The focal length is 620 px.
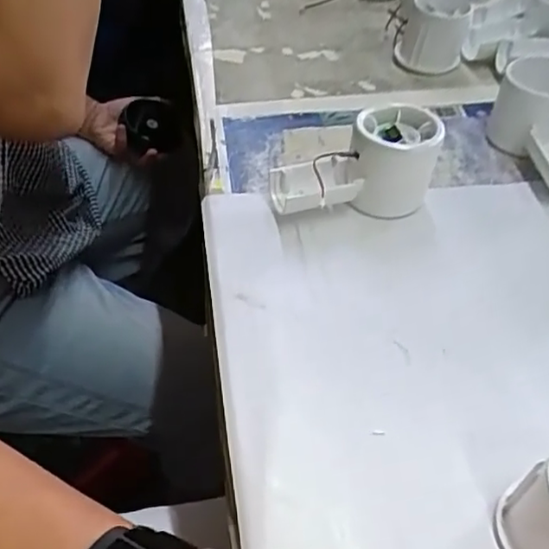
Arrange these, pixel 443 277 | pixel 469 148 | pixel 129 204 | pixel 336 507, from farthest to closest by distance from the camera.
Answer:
pixel 129 204, pixel 469 148, pixel 443 277, pixel 336 507

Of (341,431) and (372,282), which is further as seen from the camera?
(372,282)

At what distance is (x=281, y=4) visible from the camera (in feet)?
2.329

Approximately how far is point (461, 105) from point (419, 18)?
0.303ft

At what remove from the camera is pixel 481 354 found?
374 millimetres

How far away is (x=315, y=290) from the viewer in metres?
0.400

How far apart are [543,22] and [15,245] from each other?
51.6 cm

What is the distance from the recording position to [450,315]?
390 millimetres

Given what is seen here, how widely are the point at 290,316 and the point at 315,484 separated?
4.21 inches

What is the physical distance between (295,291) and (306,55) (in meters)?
0.314

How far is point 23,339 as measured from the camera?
59.0 centimetres

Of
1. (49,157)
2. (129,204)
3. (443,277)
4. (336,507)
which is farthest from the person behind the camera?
(129,204)

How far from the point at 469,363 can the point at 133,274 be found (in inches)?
25.65

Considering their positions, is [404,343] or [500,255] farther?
[500,255]

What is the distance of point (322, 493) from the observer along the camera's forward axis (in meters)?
0.310

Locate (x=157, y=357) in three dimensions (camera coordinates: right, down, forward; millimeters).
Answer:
(-122, 87, 640)

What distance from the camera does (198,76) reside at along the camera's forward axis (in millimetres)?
595

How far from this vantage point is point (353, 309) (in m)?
0.389

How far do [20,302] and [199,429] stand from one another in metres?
0.232

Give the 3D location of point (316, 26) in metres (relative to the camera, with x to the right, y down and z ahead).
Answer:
(0.040, -0.249, 0.667)

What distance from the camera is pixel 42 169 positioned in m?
0.601

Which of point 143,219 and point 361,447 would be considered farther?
point 143,219

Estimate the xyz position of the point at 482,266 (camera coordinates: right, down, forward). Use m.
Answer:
(0.132, -0.004, 0.419)
